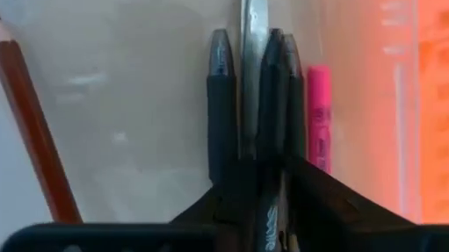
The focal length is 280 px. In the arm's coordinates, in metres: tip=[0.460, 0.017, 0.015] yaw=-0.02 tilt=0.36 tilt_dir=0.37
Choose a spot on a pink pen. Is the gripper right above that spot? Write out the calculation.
Pink pen: at (317, 115)
Going straight down, the gripper lands at: (269, 163)
Error right in the image: about 0.017 m
Error up in the image: about 0.019 m
Image right, in the arm's axes = (cos(yaw), sin(yaw)) = (cos(-0.02), sin(-0.02)) = (1.000, -0.020)
Image up, in the arm's axes = (-sin(yaw), cos(yaw)) = (0.020, 1.000)
Move = error right * image right + error up * image up = 0.017 * (1.000, -0.020) + 0.019 * (0.020, 1.000) = (0.017, 0.019) m
Target = tip + move = (0.460, 0.017) + (0.017, 0.019) = (0.477, 0.036) m
Distance to move = sqrt(0.017^2 + 0.019^2) = 0.025 m
Lined up (within 0.02 m)? 0.025 >= 0.02, so no
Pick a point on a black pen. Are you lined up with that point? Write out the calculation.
Black pen: at (272, 75)
Going straight down, the gripper lands at: (269, 163)
Error right in the image: about -0.004 m
Error up in the image: about 0.035 m
Image right, in the arm's axes = (cos(yaw), sin(yaw)) = (cos(-0.02), sin(-0.02)) = (1.000, -0.020)
Image up, in the arm's axes = (-sin(yaw), cos(yaw)) = (0.020, 1.000)
Move = error right * image right + error up * image up = -0.004 * (1.000, -0.020) + 0.035 * (0.020, 1.000) = (-0.003, 0.035) m
Target = tip + move = (0.460, 0.017) + (-0.003, 0.035) = (0.457, 0.052) m
Distance to move = sqrt((-0.003)^2 + 0.035^2) = 0.035 m
Lined up (within 0.02 m)? 0.035 >= 0.02, so no
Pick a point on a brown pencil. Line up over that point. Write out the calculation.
Brown pencil: at (32, 119)
Going straight down, the gripper lands at: (269, 163)
Error right in the image: about -0.076 m
Error up in the image: about 0.022 m
Image right, in the arm's axes = (cos(yaw), sin(yaw)) = (cos(-0.02), sin(-0.02)) = (1.000, -0.020)
Image up, in the arm's axes = (-sin(yaw), cos(yaw)) = (0.020, 1.000)
Move = error right * image right + error up * image up = -0.076 * (1.000, -0.020) + 0.022 * (0.020, 1.000) = (-0.076, 0.024) m
Target = tip + move = (0.460, 0.017) + (-0.076, 0.024) = (0.384, 0.041) m
Distance to move = sqrt((-0.076)^2 + 0.024^2) = 0.080 m
Lined up before moving (within 0.02 m)? 0.080 >= 0.02, so no
